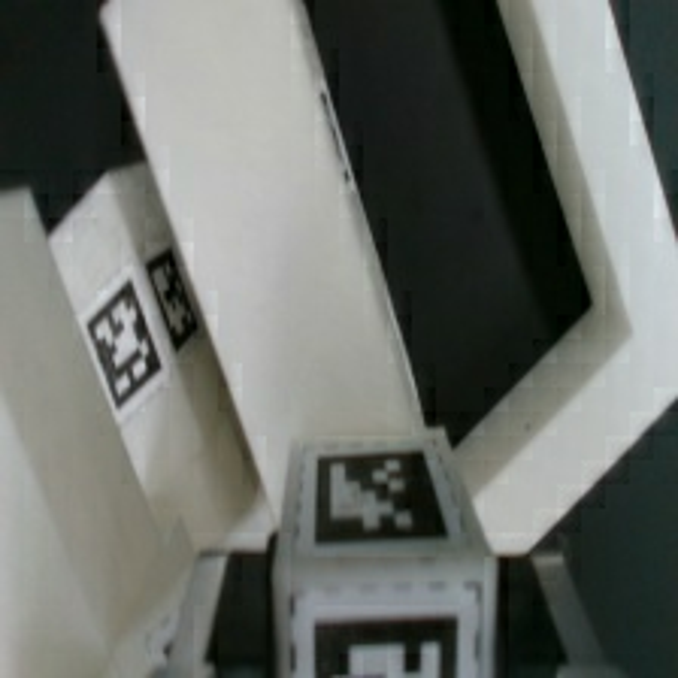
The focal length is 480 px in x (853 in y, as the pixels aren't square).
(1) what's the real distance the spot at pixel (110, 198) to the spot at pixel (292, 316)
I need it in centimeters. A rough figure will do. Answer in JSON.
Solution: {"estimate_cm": 9}
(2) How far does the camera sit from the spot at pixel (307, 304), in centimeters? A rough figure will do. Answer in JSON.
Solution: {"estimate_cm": 8}
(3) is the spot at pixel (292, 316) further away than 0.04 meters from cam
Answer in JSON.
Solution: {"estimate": true}
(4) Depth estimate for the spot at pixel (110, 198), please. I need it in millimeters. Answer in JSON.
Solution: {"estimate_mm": 143}
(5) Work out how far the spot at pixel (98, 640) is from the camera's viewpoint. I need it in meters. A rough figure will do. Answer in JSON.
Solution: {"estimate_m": 0.09}
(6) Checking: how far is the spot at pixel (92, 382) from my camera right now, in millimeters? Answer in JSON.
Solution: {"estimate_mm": 111}
